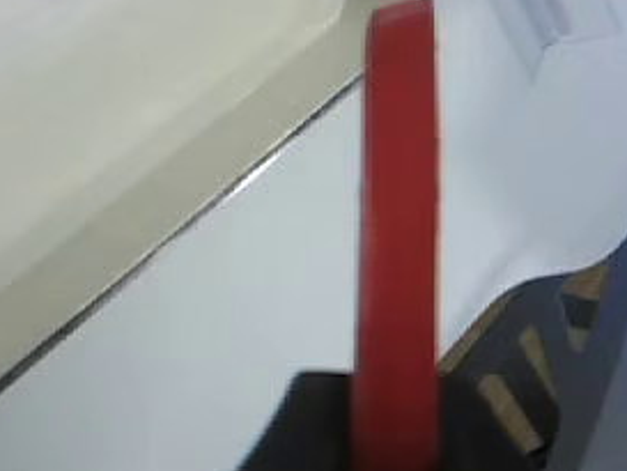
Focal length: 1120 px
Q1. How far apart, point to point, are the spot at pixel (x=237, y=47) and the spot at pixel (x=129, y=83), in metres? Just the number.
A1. 0.034

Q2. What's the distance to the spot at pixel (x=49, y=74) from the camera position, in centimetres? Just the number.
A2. 27.3

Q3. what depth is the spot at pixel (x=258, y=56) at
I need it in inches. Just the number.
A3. 12.1

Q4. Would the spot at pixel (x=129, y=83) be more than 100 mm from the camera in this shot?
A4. Yes.

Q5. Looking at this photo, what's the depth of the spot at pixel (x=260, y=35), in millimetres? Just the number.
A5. 307

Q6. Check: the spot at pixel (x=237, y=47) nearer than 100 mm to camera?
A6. No.

